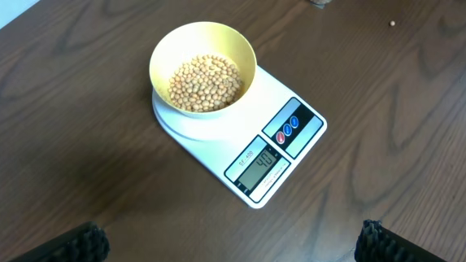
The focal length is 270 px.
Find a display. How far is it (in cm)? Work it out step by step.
Location: (258, 169)
Opposite edges: (244, 185), (270, 154)
Size in pixels = √((270 − 244)² + (185 − 154)²) = 40 px
Actual size ≈ 5.1 cm
Depth = focal length × actual size ÷ size in pixels = 270 × 5.1 ÷ 40 = 34.4 cm
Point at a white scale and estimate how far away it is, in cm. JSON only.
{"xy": [250, 145], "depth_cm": 32.9}
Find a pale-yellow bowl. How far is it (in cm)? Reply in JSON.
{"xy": [200, 37], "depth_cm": 32.5}
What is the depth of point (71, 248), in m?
0.075
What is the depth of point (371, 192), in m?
0.335
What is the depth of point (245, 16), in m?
0.423
